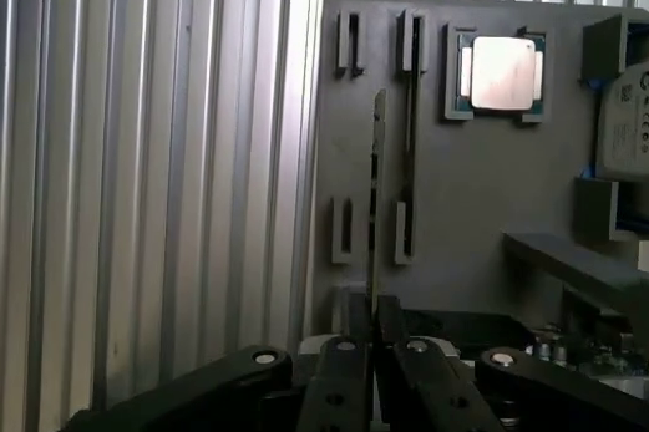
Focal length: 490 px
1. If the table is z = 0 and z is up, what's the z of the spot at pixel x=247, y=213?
0mm.
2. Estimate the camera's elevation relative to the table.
303mm.
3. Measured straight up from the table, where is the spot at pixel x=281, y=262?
0mm.
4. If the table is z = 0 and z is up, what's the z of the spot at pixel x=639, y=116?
52mm.
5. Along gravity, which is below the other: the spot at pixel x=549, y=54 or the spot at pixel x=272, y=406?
The spot at pixel x=549, y=54.
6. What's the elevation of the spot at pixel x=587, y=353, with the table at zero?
74mm.
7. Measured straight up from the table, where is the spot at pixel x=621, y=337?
60mm.
